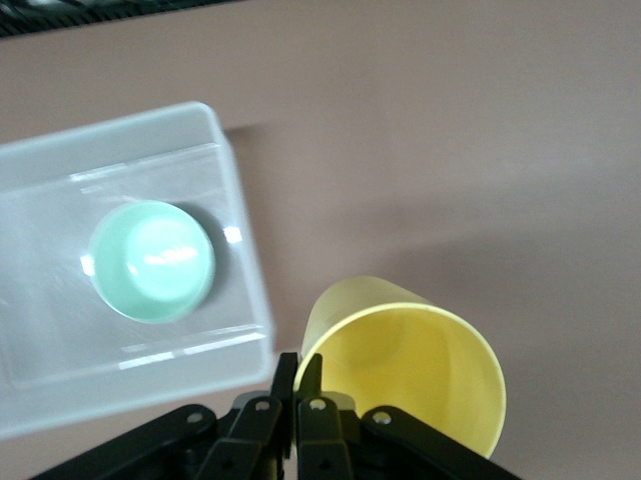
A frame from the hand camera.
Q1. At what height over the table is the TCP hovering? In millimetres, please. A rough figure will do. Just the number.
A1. 262

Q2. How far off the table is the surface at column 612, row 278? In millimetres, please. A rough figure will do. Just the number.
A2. 0

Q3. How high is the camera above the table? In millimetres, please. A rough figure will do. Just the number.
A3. 424

